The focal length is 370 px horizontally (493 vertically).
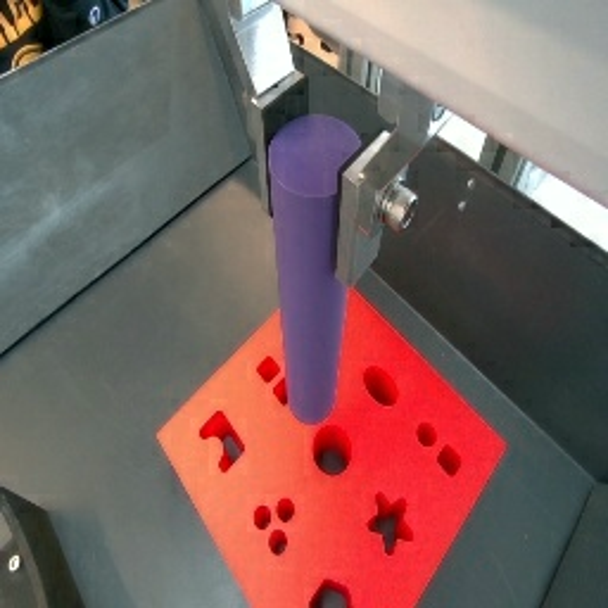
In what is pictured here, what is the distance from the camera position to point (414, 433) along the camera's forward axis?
1.111 ft

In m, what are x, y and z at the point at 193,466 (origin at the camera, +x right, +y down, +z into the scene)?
(-0.093, 0.110, 0.332)

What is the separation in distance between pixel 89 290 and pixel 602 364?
0.564 meters

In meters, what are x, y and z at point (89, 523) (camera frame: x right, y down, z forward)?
(-0.204, 0.162, 0.360)

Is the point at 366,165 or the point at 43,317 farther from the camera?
the point at 43,317

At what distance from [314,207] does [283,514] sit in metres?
0.262

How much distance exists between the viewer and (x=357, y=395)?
0.357 metres

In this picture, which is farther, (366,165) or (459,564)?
(459,564)

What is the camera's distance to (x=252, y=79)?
127 millimetres

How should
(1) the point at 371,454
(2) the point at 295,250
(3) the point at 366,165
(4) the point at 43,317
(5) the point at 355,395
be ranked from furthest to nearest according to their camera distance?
(4) the point at 43,317
(5) the point at 355,395
(1) the point at 371,454
(2) the point at 295,250
(3) the point at 366,165

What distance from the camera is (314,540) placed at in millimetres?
302

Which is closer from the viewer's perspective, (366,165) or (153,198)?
(366,165)

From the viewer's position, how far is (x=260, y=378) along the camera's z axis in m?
0.368

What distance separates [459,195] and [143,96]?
0.425 metres

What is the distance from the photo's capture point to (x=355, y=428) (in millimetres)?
342

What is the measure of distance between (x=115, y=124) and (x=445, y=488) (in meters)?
0.511

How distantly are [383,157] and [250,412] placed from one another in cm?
27.1

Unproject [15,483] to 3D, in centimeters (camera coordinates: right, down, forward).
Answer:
(-29.1, 13.9, 37.9)

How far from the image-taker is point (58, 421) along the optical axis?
0.407 metres

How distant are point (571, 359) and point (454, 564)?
0.573 ft

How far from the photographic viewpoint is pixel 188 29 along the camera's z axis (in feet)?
1.745

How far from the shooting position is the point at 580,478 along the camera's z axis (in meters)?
0.365

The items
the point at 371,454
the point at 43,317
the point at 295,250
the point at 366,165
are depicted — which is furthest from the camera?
the point at 43,317
